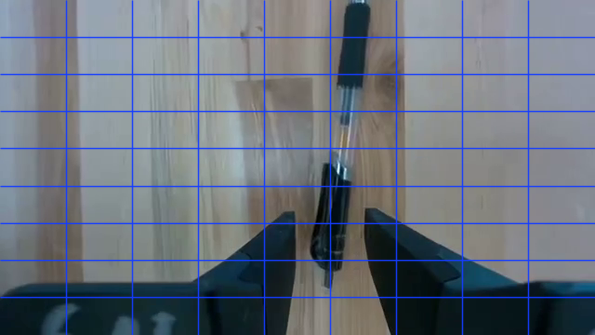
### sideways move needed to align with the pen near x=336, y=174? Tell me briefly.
Approximately 7 mm to the right.

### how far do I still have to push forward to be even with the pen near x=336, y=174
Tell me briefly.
Close to 39 mm.

